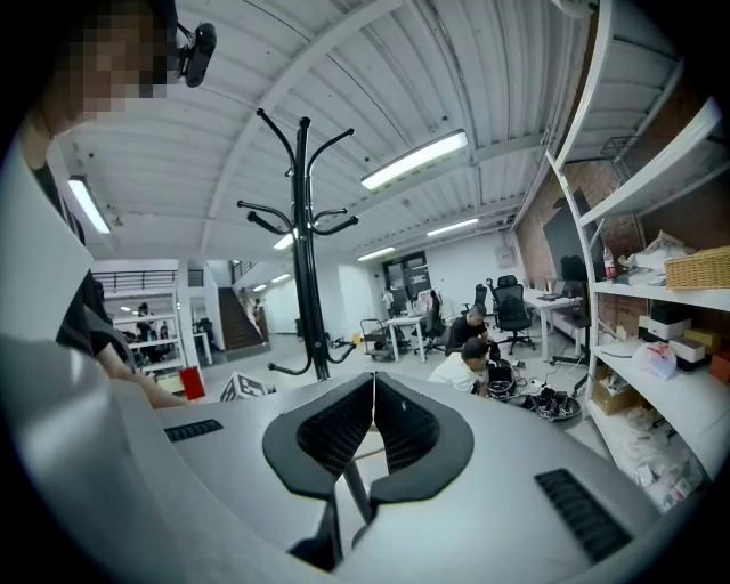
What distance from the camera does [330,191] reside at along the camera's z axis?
7.735 feet

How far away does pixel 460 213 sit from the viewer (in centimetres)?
368.3

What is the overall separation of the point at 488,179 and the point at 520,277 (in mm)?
2847

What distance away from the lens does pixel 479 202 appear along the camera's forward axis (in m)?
3.26

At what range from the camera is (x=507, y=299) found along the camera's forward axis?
8.247 ft

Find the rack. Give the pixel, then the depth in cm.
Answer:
(306,251), 37.9 cm

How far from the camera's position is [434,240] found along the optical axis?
459.0cm

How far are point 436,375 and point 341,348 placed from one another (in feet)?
11.98

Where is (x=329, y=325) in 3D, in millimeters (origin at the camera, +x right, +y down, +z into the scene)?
(-1277, 1073, 4902)

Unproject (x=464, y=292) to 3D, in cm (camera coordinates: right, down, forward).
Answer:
(258.4, 9.5, 448.8)

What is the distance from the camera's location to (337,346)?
468.7cm

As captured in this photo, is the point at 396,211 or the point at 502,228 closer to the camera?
the point at 396,211

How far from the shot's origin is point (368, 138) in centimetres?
153.2

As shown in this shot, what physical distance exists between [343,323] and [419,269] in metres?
2.58

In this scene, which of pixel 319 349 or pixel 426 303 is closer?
pixel 319 349

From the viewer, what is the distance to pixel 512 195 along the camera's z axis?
2924mm

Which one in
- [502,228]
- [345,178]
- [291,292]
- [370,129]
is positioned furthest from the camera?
[291,292]

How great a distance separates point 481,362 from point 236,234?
4234 millimetres
